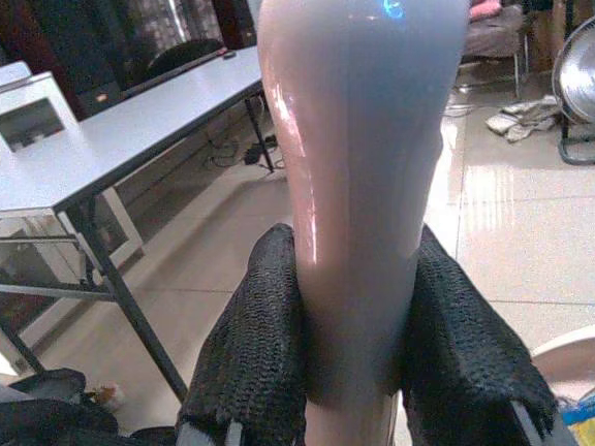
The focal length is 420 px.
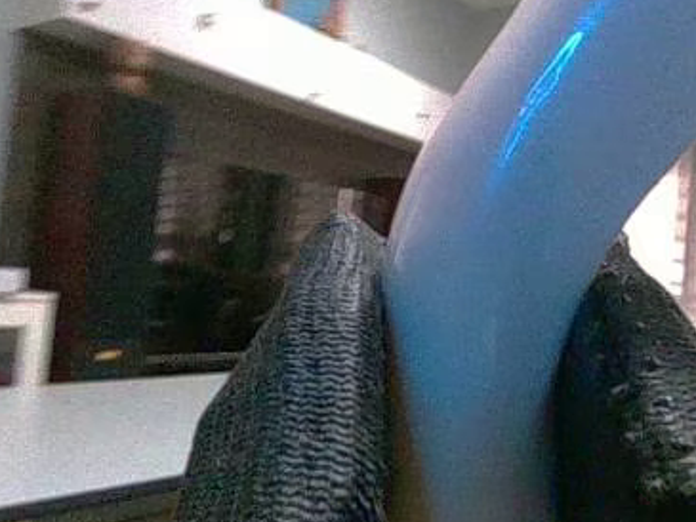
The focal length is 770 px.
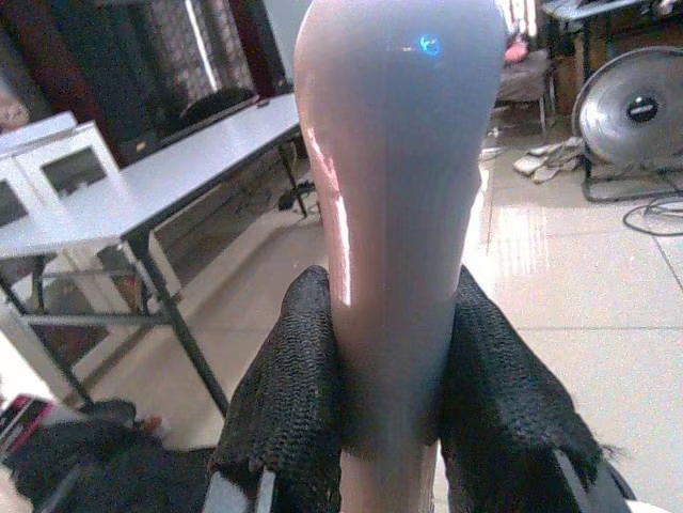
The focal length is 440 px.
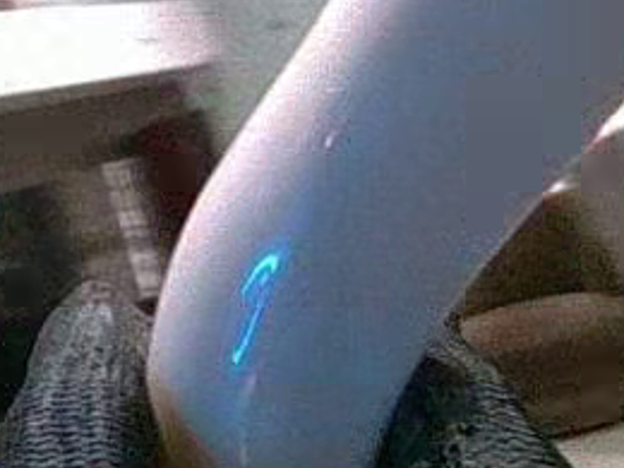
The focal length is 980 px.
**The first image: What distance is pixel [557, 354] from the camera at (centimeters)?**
54.4 cm.

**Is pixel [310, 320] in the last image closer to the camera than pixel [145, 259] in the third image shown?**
Yep.

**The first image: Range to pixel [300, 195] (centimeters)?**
6.4 cm.

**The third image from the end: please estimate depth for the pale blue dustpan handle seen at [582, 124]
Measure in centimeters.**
7.1 cm.

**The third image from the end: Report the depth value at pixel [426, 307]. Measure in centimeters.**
7.4 cm.

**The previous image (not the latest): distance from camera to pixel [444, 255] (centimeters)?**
6.4 cm.

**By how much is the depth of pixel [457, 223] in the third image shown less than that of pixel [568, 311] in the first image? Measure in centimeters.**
92.5 cm.

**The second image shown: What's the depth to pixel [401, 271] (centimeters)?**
7.6 cm.

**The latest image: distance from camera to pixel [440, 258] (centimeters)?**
7.2 cm.

